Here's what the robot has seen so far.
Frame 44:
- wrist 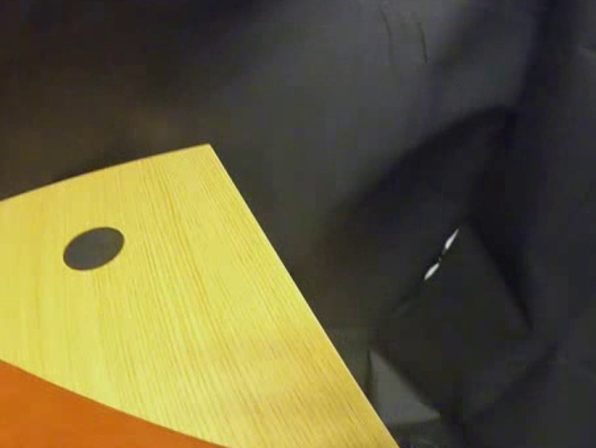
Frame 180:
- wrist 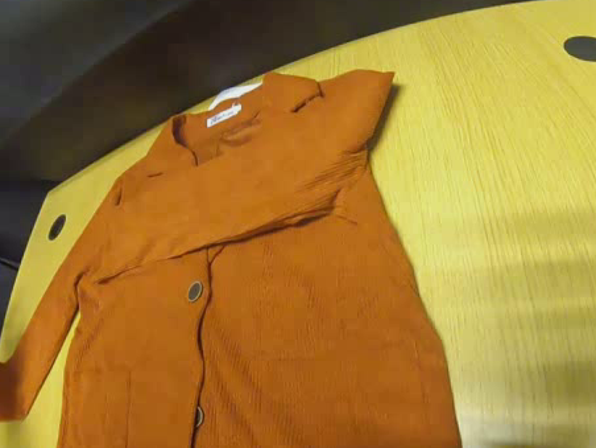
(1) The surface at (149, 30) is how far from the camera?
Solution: 0.452 m
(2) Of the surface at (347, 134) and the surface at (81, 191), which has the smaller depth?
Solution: The surface at (347, 134)
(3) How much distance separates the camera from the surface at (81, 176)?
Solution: 0.755 m
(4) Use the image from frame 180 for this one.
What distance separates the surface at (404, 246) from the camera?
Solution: 0.314 m
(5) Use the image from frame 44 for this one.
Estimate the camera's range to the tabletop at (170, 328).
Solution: 0.240 m
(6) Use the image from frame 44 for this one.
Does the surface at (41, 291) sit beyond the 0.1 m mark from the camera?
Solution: Yes
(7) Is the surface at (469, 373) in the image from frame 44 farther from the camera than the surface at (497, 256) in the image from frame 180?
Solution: Yes
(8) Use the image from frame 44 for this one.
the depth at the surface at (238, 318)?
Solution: 0.246 m
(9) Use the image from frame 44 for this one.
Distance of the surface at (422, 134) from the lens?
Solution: 0.542 m
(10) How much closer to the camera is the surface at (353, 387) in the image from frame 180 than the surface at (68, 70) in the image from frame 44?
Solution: 0.076 m
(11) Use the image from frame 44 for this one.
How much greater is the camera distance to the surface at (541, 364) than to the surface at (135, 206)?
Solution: 0.125 m
